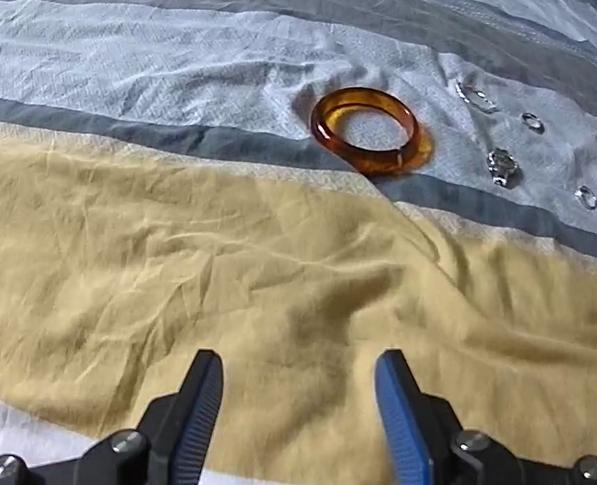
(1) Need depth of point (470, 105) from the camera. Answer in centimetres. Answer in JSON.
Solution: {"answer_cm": 32.4}
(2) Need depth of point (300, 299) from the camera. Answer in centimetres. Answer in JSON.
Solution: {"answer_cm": 20.2}
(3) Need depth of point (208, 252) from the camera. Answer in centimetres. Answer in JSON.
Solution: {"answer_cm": 21.1}
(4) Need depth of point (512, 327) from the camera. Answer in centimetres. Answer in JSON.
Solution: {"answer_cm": 20.5}
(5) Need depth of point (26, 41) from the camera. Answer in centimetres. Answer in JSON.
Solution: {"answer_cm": 31.7}
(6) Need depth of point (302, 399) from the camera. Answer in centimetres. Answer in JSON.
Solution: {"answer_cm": 17.3}
